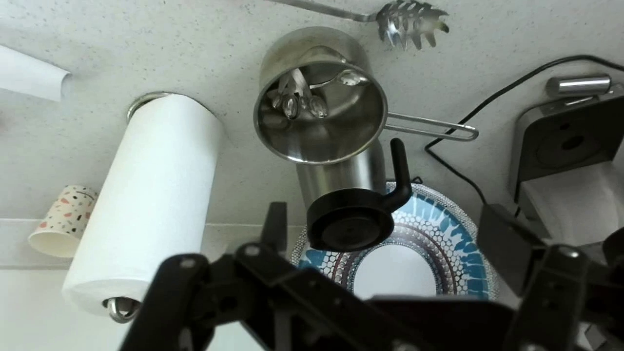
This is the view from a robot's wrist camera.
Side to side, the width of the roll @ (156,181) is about 0.133 meters.
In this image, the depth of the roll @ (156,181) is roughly 0.438 meters.
